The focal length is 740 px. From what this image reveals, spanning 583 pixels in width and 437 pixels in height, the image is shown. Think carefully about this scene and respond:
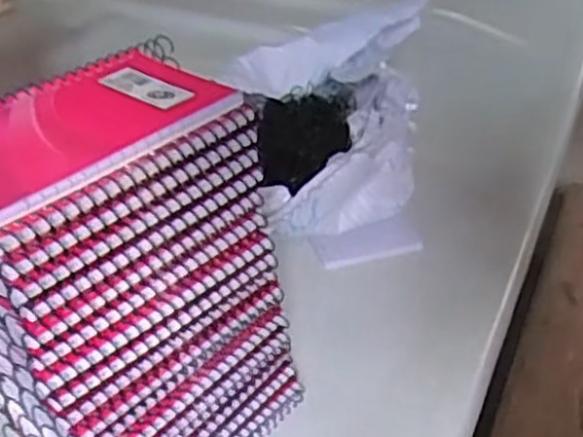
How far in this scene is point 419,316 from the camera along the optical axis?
52.6 centimetres

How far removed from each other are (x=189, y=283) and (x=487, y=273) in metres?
0.297

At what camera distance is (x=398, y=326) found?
0.516 m

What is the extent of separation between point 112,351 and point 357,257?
26.7cm

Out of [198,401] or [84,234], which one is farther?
[198,401]

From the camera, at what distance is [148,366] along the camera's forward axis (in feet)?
1.122

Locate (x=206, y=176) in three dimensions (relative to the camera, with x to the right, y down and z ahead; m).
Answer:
(-0.038, -0.019, 0.334)

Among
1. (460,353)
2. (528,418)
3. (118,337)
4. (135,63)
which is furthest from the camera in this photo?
(528,418)

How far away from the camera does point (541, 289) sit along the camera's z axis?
1.432m

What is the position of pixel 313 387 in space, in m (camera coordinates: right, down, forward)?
(0.014, 0.105, 0.461)

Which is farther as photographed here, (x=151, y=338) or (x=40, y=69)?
(x=40, y=69)

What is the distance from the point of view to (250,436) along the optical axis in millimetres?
424

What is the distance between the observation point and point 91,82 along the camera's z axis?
359mm

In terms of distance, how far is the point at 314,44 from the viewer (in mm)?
610

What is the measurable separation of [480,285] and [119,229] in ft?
1.088

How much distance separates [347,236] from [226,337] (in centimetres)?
19.9

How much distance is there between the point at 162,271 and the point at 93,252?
0.041 metres

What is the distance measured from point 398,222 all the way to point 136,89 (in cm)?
28.1

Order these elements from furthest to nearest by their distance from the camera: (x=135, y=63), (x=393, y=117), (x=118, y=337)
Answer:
1. (x=393, y=117)
2. (x=135, y=63)
3. (x=118, y=337)

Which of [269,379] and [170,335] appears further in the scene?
[269,379]

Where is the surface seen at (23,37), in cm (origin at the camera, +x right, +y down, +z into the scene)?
(-31.5, -21.3, 88.8)

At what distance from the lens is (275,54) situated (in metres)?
0.608

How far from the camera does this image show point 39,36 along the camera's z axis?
881mm
